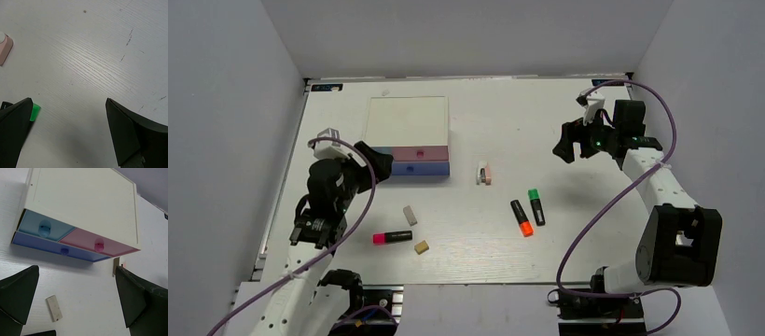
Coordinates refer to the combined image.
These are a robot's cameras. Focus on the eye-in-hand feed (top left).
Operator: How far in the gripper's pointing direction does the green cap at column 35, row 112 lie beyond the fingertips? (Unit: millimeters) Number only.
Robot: 53
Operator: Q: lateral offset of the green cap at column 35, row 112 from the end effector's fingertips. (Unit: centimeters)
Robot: 7.4 left
